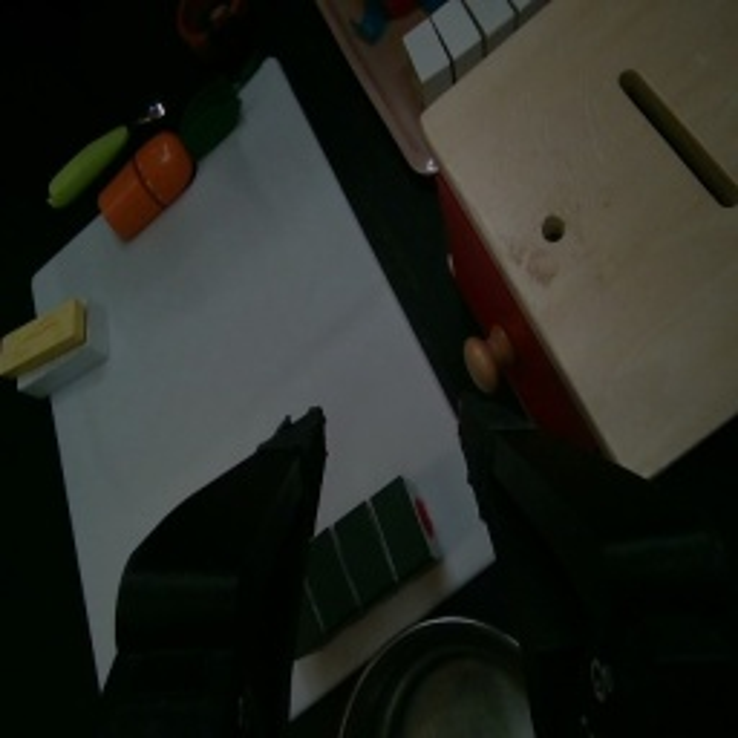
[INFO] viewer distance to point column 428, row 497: 26.6 centimeters
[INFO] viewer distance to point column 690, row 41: 17.0 centimeters
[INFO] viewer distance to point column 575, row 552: 8.0 centimeters
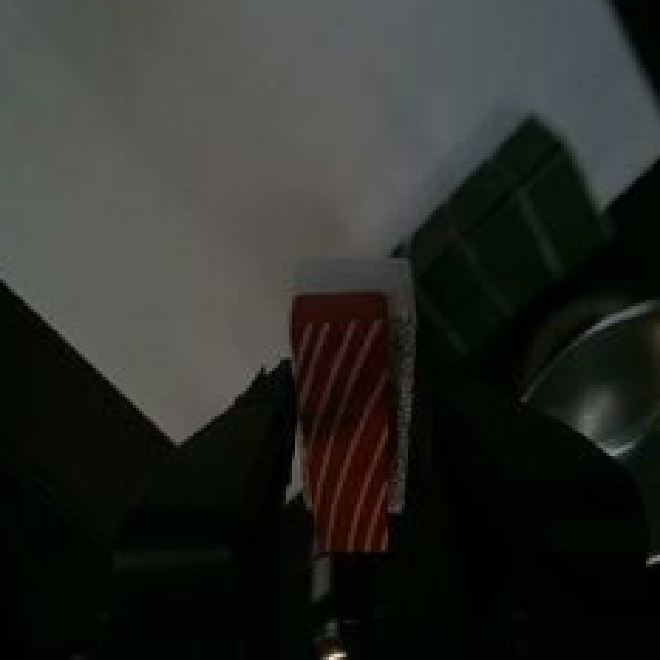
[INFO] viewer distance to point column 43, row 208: 22.2 centimeters
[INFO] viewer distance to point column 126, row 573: 7.0 centimeters
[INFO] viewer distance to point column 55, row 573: 32.7 centimeters
